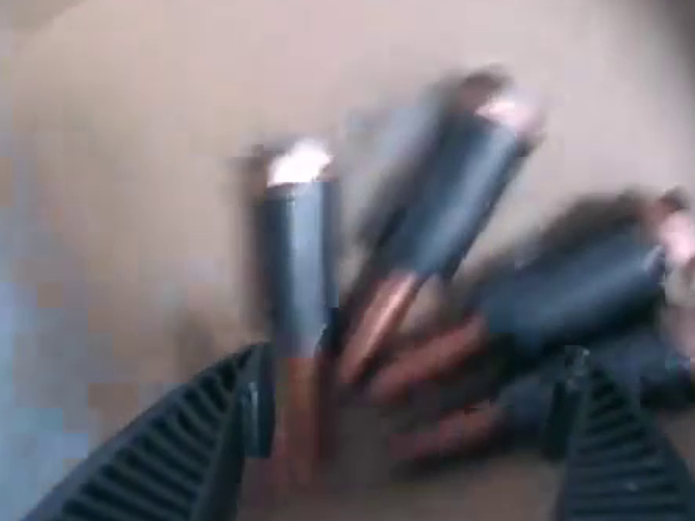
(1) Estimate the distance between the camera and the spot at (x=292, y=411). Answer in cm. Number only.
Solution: 15
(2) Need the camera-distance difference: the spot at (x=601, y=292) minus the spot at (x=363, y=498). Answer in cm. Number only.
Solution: -2
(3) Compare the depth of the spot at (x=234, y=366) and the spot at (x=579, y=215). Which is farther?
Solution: spot at (x=579, y=215)
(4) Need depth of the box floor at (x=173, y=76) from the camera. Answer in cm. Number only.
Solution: 17
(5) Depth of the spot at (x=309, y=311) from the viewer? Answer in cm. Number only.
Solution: 15
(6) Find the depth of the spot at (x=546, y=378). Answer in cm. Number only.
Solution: 14
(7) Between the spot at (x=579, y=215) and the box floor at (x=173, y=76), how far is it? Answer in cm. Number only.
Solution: 10
